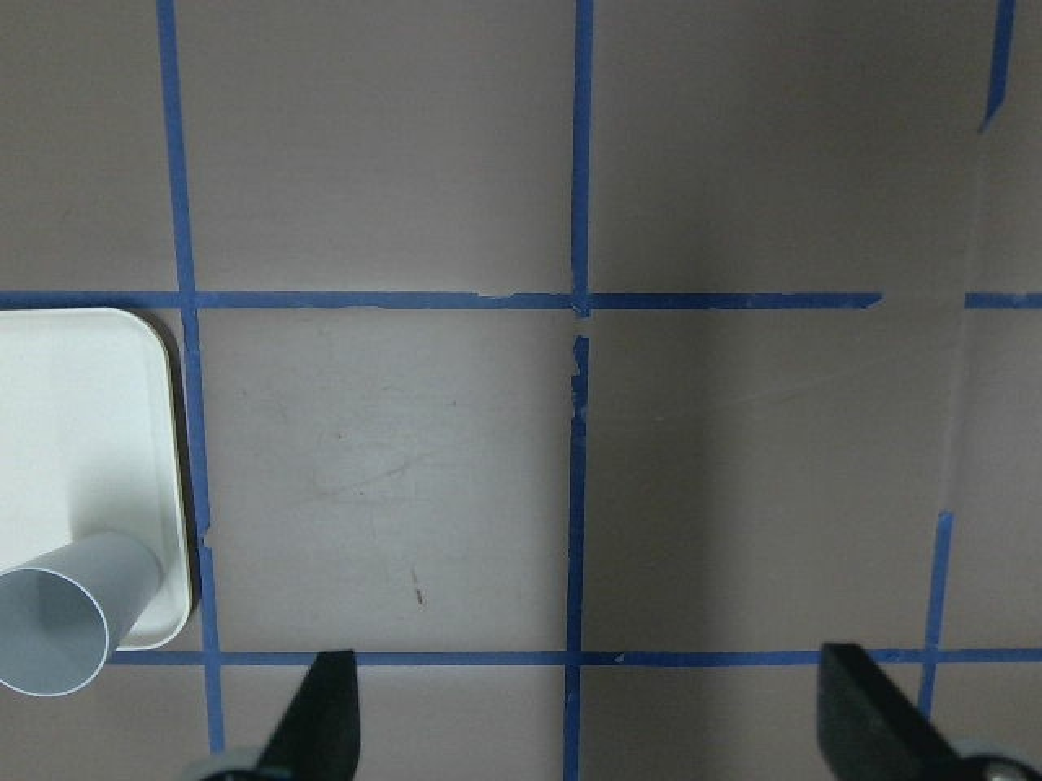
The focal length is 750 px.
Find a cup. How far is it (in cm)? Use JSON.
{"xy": [77, 625], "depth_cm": 46.1}
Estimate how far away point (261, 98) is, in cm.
44.0
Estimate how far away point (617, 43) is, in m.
0.44
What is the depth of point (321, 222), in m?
0.45
